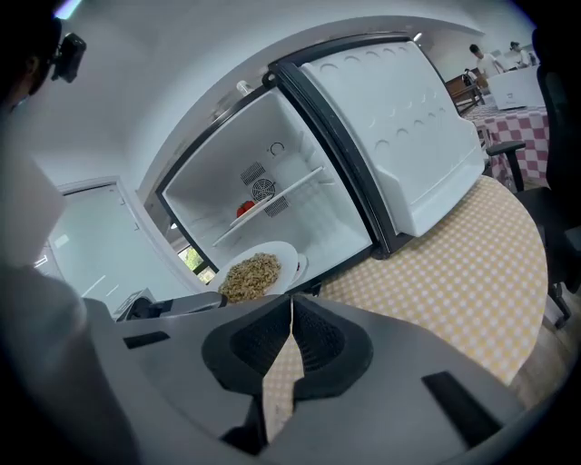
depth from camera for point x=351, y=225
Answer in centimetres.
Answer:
36.8 centimetres
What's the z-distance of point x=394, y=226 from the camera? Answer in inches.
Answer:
9.5 inches
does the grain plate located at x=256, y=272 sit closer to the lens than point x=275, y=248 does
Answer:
yes
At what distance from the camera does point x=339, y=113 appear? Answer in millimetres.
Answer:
183 millimetres
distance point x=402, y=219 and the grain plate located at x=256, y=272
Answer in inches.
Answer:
10.4 inches
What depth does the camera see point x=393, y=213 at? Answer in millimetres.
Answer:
228 millimetres
